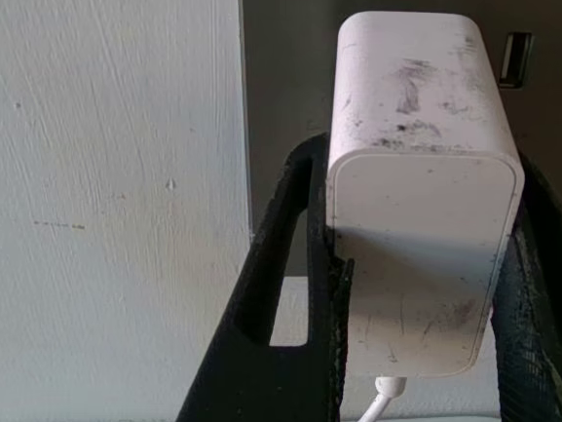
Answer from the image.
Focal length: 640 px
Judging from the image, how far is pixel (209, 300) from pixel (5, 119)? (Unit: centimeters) 7.2 cm
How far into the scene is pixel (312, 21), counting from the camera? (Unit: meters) It's 0.131 m away.
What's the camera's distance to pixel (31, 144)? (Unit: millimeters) I'd say 161 mm.
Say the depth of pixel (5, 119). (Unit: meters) I'd estimate 0.157 m.
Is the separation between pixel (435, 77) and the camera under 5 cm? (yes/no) no
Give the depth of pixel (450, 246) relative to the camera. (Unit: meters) Maybe 0.101 m.
